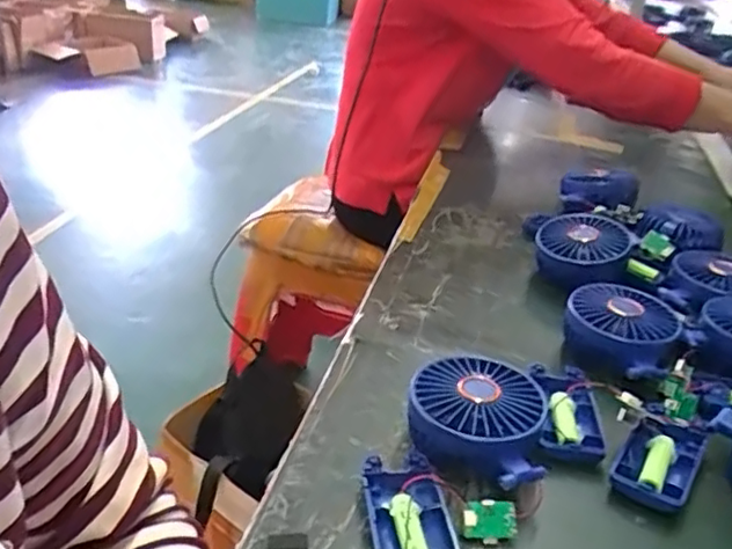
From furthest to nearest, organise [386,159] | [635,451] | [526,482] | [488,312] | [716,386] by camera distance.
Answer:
[386,159] > [488,312] > [716,386] > [635,451] > [526,482]

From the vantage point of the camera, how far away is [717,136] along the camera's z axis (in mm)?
963

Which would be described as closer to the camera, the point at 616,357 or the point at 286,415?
the point at 616,357

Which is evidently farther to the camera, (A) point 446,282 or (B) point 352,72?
(B) point 352,72

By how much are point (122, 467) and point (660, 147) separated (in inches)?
36.45

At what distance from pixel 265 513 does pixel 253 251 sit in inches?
31.96

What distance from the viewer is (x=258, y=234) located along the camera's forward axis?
46.78 inches

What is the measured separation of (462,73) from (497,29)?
0.270ft

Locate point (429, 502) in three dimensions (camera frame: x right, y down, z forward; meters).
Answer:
(0.037, 0.134, 0.414)

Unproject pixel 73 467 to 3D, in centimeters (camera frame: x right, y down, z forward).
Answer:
(-11.1, 7.3, 26.6)

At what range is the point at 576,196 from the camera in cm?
78.4

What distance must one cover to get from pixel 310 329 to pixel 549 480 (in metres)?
1.194

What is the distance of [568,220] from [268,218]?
0.649 m

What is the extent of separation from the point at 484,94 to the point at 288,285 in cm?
46.3

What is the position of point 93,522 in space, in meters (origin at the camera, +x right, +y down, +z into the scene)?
(-0.104, 0.095, 0.267)

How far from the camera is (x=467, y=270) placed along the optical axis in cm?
67.8

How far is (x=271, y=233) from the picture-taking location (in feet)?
3.911

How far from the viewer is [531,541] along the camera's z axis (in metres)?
0.408

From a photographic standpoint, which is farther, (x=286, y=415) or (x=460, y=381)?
(x=286, y=415)

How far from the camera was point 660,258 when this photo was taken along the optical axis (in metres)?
0.694

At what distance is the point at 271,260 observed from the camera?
1184 millimetres

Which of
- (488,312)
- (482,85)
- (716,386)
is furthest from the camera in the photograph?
(482,85)

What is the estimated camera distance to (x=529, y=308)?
0.636 meters
